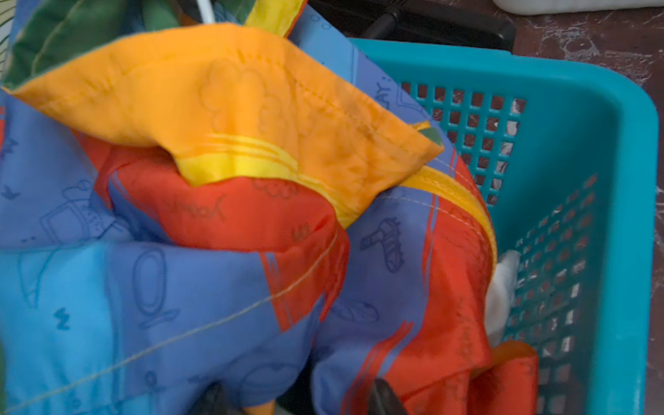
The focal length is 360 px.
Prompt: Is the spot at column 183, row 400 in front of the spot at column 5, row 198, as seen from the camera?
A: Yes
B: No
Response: A

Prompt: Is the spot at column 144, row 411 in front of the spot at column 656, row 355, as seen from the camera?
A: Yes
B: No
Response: A

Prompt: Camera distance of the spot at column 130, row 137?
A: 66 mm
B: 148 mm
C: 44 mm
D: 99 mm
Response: D

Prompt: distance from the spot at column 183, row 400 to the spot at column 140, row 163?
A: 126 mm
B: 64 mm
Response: B

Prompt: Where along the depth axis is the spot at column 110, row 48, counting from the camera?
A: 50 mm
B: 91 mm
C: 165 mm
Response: B

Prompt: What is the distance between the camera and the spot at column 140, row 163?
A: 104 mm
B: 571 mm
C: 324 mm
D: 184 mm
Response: A

